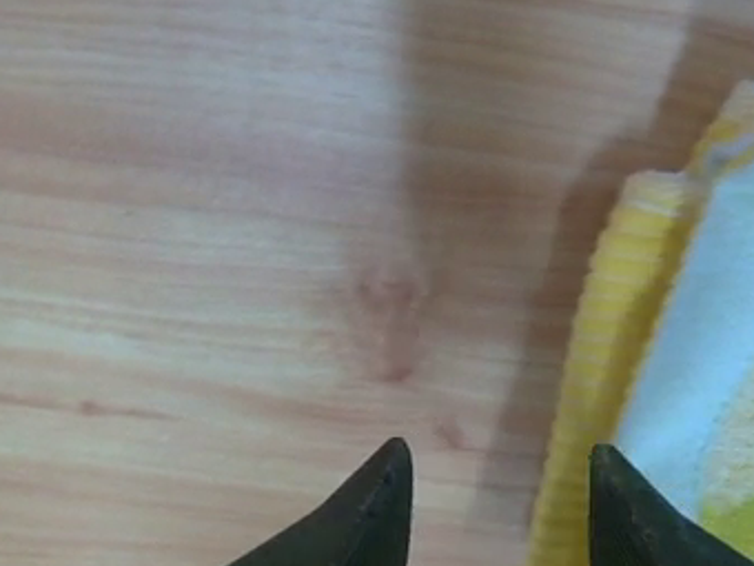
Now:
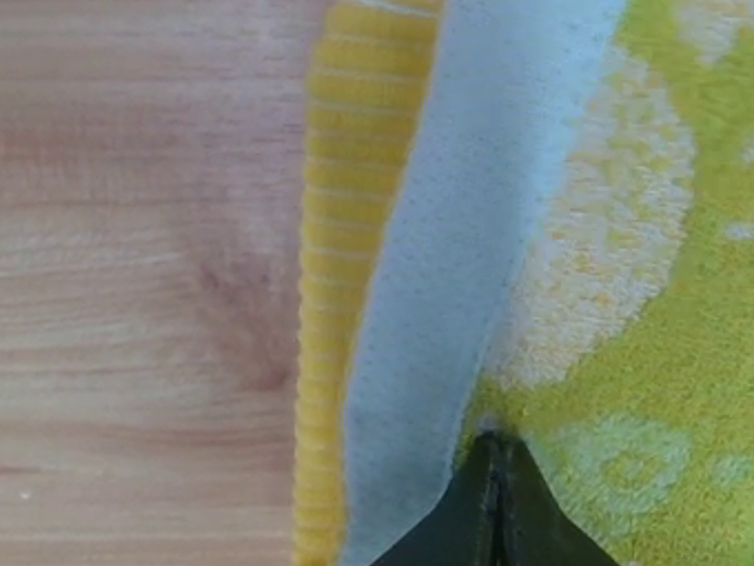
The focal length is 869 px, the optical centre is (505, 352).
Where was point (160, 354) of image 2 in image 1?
[308, 342]
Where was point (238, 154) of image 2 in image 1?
[412, 199]
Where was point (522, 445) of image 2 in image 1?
moved
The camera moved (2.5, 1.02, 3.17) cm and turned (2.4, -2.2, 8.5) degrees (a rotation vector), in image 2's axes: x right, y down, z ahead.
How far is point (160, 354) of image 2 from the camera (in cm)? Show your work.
Match in image 1: (308, 342)
Lens distortion: small
Corrected for the turn = (308, 342) rotated by (-2.4, 2.2, -8.5) degrees = (346, 405)
Shift in x = 346 - 160 = 186 px
Pixels from centre = 346 - 505 = -159 px
Depth = (focal length * move right - pixels from centre * move ahead) / shift = (869 * 2.5 - (-159) * 3.17) / 186 = (2172.5 - (-504.03)) / 186 = 2676.53 / 186 = 14.4 cm
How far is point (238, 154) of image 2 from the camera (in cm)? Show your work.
Match in image 1: (412, 199)
Lens distortion: small
Corrected for the turn = (412, 199) rotated by (-2.4, 2.2, -8.5) degrees = (427, 249)
Shift in x = 427 - 238 = 189 px
Pixels from centre = 427 - 505 = -78 px
Depth = (focal length * move right - pixels from centre * move ahead) / shift = (869 * 2.5 - (-78) * 3.17) / 189 = (2172.5 - (-247.26)) / 189 = 2419.76 / 189 = 12.8 cm
